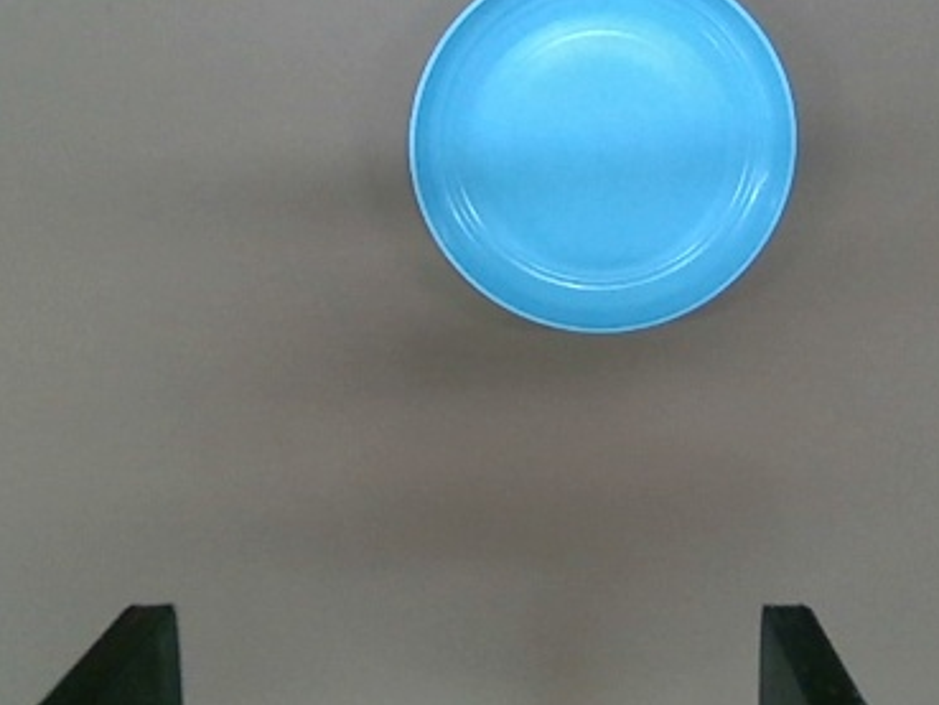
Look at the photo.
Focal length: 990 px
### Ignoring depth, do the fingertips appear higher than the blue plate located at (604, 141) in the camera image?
no

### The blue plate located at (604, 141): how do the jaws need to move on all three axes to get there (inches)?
1.8 right / 3.5 up / 14.4 forward

